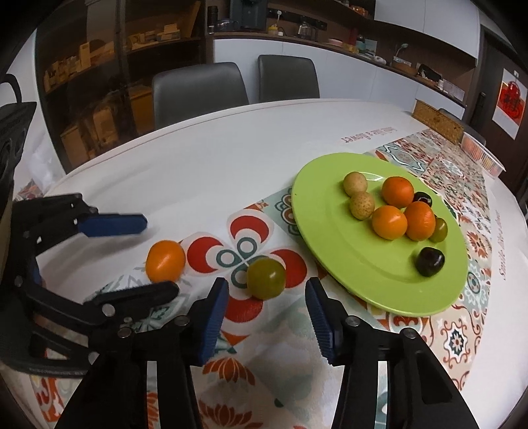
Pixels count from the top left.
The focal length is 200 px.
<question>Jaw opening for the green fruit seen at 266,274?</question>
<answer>2.6 cm</answer>
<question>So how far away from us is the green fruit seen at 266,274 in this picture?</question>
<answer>13.1 cm</answer>
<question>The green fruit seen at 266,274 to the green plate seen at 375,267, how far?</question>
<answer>9.4 cm</answer>
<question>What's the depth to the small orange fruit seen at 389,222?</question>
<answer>16.3 cm</answer>
